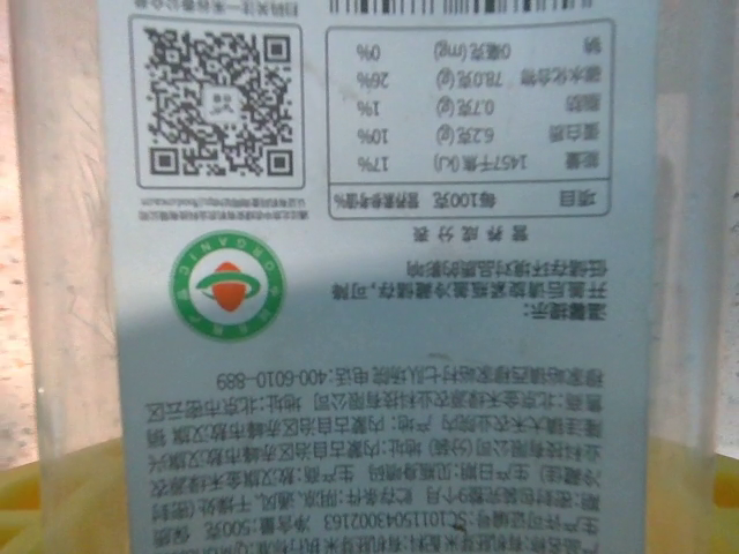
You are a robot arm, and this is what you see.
Measured from the camera, point (9, 215) is 11.9 centimeters away.
Point (20, 189) appears at a camera distance of 11.9 centimeters.
The range from the camera to point (718, 66) is 11.0 centimeters.
From the lens, point (716, 96) is about 11.0 centimeters away.
Point (83, 84) sits 11.7 centimeters from the camera.
The camera is separated from point (25, 262) by 12.0 centimeters.
